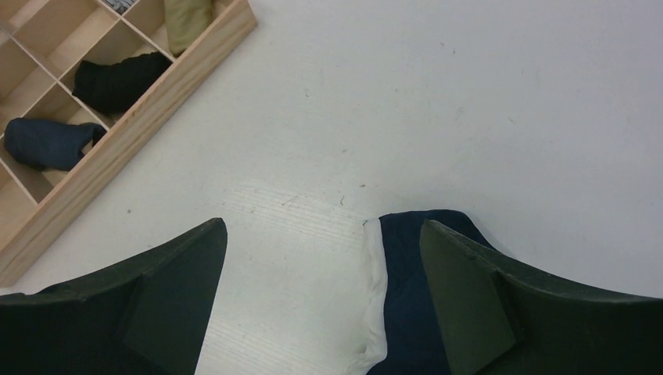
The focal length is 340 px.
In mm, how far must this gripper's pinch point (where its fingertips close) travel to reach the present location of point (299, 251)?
224

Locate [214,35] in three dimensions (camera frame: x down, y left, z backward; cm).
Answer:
(-18.4, 13.8, -40.8)

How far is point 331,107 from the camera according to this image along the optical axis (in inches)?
15.95

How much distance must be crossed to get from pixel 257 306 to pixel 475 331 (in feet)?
0.980

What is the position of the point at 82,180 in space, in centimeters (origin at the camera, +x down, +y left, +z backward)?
(-0.7, 28.7, -39.0)

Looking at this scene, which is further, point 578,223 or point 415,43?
point 415,43

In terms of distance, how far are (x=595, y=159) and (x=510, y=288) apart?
1.196 ft

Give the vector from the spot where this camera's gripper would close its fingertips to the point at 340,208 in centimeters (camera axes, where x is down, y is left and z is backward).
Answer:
(0.5, -1.6, -22.3)

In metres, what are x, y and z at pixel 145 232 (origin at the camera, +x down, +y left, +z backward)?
(0.053, 0.215, -0.395)

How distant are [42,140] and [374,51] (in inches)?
15.95

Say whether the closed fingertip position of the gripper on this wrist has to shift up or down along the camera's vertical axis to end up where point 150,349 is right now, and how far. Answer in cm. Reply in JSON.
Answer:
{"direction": "down", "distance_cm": 2.3}

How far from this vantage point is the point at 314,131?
40.0cm

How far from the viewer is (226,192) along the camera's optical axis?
1.295ft

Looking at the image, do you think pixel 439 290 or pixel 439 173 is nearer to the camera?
pixel 439 290

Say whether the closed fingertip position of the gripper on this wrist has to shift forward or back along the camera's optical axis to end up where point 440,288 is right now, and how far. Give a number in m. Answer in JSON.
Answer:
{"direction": "back", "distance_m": 0.025}

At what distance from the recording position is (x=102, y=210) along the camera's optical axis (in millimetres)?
411

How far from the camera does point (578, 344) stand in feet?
0.188

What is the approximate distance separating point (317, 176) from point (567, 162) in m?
0.265

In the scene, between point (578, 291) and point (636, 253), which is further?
point (636, 253)

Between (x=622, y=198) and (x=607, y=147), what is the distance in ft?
0.182

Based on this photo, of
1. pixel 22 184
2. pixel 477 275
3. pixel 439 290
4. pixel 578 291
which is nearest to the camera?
pixel 578 291

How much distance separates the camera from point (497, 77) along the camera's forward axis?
1.268 feet

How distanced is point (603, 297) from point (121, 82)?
0.480 metres

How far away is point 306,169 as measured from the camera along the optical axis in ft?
1.276

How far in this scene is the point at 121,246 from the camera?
39.5 cm

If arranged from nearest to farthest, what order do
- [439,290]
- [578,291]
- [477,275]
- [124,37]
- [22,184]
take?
[578,291], [477,275], [439,290], [22,184], [124,37]

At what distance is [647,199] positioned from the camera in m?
0.332
